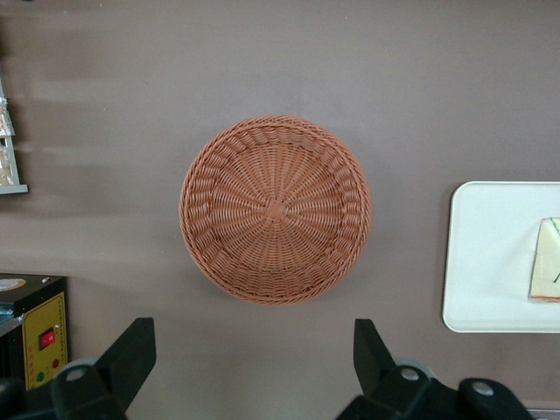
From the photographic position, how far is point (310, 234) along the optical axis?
1.851 ft

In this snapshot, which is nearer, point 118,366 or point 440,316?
point 118,366

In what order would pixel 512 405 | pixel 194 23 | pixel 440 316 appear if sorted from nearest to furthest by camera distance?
pixel 512 405, pixel 194 23, pixel 440 316

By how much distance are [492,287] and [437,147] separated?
26.4 centimetres

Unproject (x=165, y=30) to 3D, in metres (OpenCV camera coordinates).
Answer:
(-0.184, -0.292, 0.533)

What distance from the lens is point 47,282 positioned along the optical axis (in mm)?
556

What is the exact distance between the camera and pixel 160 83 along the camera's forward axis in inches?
21.45

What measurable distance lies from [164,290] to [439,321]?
19.26 inches

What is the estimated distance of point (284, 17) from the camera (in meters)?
0.53

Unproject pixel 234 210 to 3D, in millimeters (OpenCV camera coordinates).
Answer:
(-78, -7, 562)

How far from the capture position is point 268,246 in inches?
22.39

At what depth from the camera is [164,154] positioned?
0.56 metres

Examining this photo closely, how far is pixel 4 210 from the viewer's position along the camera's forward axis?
57.9 centimetres

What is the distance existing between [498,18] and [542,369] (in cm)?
60.5

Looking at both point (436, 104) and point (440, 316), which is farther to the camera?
point (440, 316)

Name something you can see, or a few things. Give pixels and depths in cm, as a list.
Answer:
- tray (491,254): 57.9 cm
- sandwich (546,273): 58.2 cm

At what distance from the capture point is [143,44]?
53.7 cm

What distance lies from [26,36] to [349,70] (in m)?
0.52
